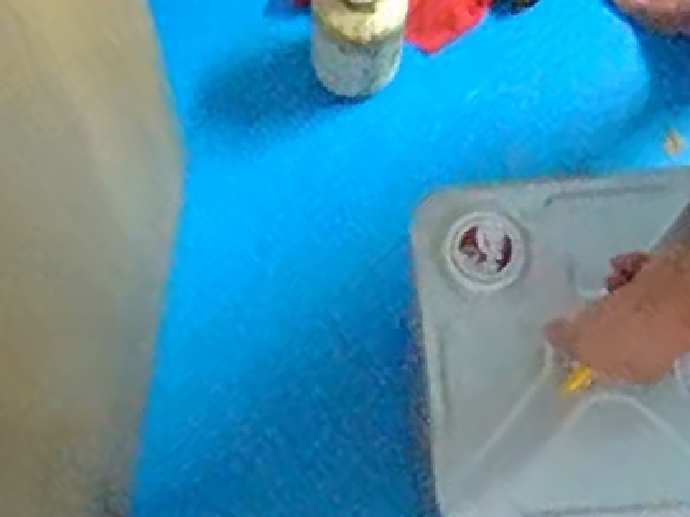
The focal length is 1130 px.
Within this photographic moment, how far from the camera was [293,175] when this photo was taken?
50.43 inches

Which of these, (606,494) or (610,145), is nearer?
(606,494)

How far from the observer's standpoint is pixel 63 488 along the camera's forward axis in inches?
43.78

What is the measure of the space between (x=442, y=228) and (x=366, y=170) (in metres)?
0.500

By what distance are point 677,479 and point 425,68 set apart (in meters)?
0.657

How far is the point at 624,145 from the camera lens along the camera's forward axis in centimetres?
128.7

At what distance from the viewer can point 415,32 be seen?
4.188 ft

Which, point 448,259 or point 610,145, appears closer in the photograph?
point 448,259

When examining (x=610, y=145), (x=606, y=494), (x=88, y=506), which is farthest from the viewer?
(x=610, y=145)

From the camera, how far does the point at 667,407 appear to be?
30.48 inches

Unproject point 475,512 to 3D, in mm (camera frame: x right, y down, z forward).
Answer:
(86, 168, 767)

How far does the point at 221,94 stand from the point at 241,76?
31 millimetres

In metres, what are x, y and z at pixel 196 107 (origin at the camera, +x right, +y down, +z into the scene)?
(-0.168, -0.172, 1.268)

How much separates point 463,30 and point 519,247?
0.571 metres

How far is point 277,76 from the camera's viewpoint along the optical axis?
50.39 inches

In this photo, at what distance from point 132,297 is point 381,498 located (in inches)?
13.86

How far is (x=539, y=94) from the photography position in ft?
4.272

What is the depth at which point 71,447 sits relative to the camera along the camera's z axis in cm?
112.2

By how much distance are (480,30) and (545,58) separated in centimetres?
8.3

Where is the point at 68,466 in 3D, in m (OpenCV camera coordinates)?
(-0.271, 0.203, 1.115)

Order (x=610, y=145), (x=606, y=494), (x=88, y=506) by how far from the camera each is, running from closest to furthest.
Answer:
(x=606, y=494)
(x=88, y=506)
(x=610, y=145)

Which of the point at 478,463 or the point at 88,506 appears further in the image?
the point at 88,506

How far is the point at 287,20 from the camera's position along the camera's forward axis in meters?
1.283
